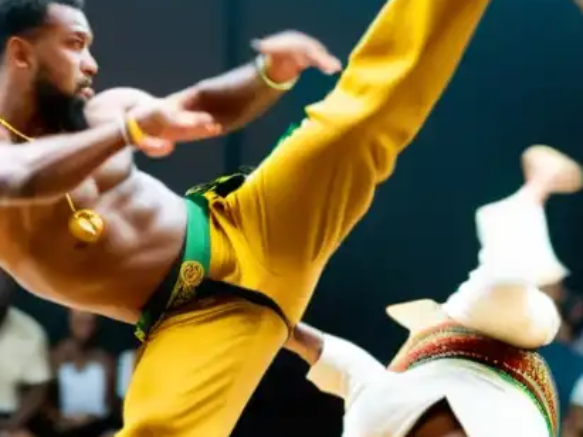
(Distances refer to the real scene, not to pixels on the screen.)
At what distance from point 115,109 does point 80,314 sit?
15.2 ft

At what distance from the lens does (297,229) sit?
375 cm

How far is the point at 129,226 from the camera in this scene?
3.67 metres

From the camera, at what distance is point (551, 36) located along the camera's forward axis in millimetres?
8705

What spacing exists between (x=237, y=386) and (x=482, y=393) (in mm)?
531

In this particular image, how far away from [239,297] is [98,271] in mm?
316

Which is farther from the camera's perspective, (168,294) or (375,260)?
(375,260)

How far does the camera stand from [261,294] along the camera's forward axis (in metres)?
3.76

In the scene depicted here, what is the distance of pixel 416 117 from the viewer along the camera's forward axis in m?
3.64

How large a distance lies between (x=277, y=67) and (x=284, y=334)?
31.3 inches

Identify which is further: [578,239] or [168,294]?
[578,239]

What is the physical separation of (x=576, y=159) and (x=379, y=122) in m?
5.21

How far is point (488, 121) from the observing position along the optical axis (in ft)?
29.1

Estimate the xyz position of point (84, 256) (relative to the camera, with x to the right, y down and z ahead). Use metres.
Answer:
(-0.43, 0.08, 3.63)

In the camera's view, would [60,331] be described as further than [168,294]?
Yes

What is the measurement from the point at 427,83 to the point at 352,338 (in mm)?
5859

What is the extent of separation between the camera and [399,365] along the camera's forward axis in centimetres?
401

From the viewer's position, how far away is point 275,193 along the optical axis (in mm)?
3745

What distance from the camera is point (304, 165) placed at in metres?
3.70

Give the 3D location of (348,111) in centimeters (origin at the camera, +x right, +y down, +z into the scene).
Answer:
(12, -22, 363)

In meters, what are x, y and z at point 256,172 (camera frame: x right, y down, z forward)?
(-0.08, -0.10, 3.84)
